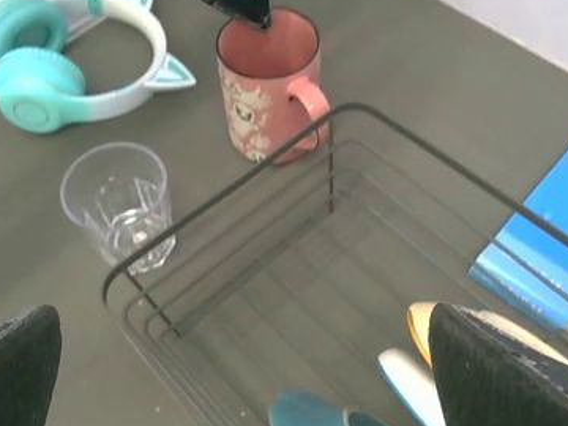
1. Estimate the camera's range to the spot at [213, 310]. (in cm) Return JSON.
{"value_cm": 51.5}
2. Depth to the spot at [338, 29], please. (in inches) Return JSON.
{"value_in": 27.3}
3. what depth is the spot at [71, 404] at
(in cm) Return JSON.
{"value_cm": 47.4}
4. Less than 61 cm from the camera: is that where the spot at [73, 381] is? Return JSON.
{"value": true}
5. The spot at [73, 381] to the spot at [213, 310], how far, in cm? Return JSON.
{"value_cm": 12.6}
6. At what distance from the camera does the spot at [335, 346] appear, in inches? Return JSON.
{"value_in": 19.5}
